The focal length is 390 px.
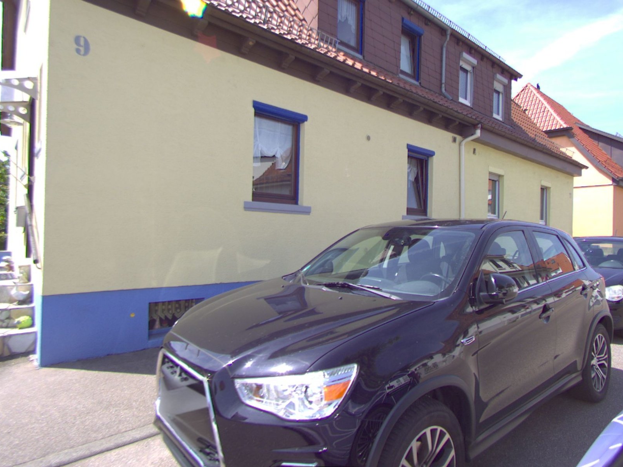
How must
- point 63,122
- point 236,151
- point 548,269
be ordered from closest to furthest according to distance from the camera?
point 548,269 < point 63,122 < point 236,151

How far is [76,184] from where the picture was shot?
4.01 metres

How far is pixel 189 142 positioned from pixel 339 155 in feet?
8.40

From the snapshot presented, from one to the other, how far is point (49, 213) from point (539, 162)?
12.5 m

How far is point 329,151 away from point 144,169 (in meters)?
2.92

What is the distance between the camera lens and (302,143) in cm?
596

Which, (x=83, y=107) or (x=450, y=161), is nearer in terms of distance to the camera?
(x=83, y=107)

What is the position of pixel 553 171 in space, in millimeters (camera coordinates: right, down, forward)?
(7926, -1952, 12534)

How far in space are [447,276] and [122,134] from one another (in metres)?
3.96

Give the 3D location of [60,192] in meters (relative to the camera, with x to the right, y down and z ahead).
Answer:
(-2.52, -0.40, 3.91)

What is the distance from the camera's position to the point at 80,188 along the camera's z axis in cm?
403

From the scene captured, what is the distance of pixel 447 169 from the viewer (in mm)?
8486

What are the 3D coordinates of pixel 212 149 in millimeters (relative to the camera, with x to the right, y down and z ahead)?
(-1271, -1041, 4955)

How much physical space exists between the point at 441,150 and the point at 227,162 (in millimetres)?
5165

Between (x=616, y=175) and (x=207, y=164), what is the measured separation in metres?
20.0

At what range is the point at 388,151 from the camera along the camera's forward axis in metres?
7.16

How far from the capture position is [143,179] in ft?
14.6

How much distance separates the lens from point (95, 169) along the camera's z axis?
4125 millimetres

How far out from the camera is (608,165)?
17.7 meters

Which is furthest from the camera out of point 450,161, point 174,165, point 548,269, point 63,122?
point 450,161

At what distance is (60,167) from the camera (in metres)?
3.91

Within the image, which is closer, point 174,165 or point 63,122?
point 63,122
